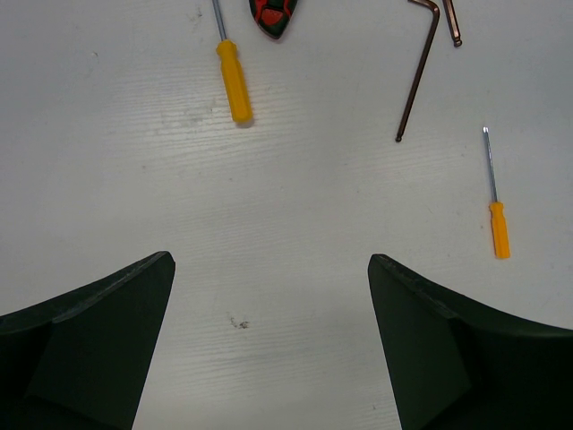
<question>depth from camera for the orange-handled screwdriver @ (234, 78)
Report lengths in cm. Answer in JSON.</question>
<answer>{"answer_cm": 28.9}</answer>
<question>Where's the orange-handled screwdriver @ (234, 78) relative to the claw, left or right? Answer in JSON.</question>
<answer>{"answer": "left"}</answer>
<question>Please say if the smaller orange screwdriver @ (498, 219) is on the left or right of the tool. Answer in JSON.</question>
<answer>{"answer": "right"}</answer>
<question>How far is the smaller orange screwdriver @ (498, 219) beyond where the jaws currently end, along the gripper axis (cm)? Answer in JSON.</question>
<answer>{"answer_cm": 11.5}</answer>
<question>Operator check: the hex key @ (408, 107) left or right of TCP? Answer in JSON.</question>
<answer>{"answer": "right"}</answer>
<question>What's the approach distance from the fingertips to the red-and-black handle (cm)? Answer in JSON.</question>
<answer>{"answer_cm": 23.2}</answer>
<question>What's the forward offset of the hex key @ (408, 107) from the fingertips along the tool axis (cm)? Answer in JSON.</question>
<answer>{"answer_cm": 19.0}</answer>
